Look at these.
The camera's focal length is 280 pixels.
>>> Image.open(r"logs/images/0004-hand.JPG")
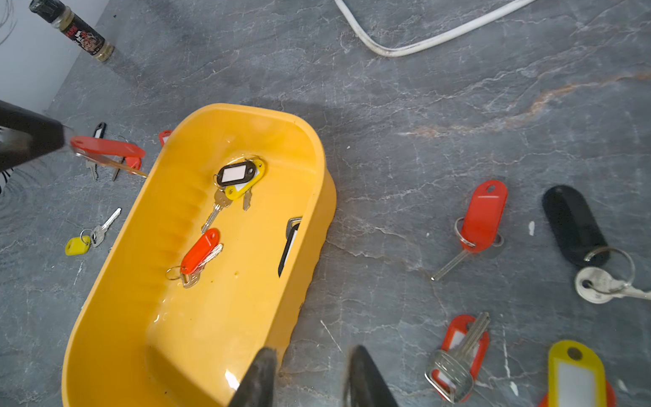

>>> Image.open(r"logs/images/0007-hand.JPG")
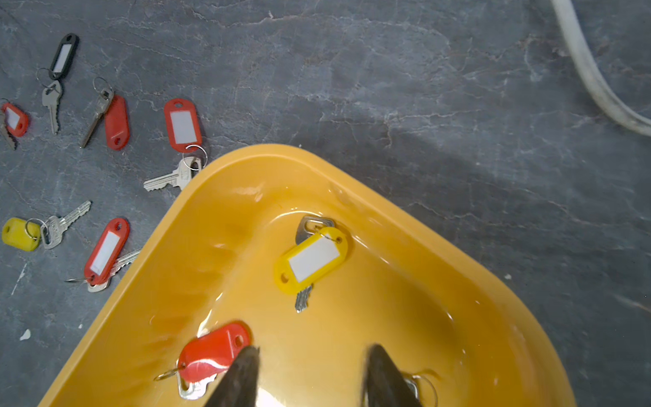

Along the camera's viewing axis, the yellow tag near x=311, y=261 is 16.7 cm out.
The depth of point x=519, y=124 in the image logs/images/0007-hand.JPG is 16.4 cm.
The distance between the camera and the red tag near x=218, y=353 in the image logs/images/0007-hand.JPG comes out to 17.2 cm.
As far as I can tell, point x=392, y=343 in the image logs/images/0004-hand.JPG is 19.9 cm from the camera.
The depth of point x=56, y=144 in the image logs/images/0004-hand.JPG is 17.2 cm.
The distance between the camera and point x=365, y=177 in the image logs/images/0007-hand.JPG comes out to 17.8 cm.
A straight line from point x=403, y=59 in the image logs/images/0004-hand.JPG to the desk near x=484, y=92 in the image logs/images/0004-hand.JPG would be 7.8 cm long.
